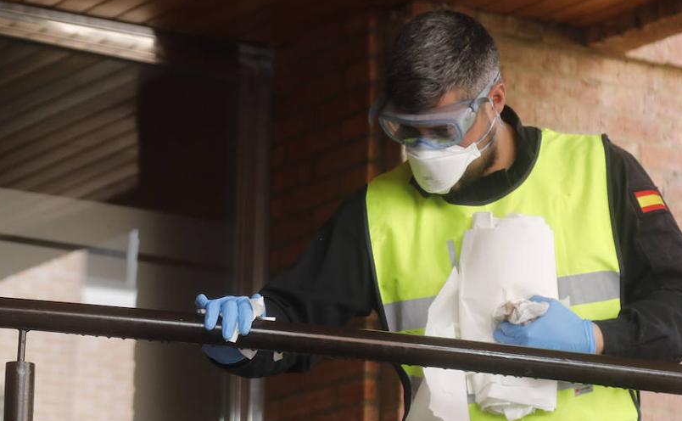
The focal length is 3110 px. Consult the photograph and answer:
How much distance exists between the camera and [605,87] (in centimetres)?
1295

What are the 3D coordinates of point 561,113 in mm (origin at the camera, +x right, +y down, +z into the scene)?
(898, -395, 12665)

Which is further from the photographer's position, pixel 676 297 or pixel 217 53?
pixel 217 53

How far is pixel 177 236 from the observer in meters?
13.3

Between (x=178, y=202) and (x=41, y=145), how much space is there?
726 mm

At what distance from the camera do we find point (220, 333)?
18.0 ft

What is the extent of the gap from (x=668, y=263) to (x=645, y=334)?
0.32 m

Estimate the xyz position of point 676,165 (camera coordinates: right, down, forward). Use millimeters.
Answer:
(1410, -187, 13101)

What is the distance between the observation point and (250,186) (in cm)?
1349

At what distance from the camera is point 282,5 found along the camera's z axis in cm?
1248

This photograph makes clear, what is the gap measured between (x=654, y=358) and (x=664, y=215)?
0.44 metres

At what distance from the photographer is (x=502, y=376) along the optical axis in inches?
253

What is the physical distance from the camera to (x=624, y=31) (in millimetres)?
12435

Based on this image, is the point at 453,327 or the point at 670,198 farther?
the point at 670,198

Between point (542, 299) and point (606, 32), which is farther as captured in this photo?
point (606, 32)

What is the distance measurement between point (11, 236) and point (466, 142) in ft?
19.1

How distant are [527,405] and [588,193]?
2.05ft

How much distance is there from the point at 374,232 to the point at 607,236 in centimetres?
58

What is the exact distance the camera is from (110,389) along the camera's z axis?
12734mm

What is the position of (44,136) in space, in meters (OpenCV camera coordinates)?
(-1.24, -0.31, 12.99)

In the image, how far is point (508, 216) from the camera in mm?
6936
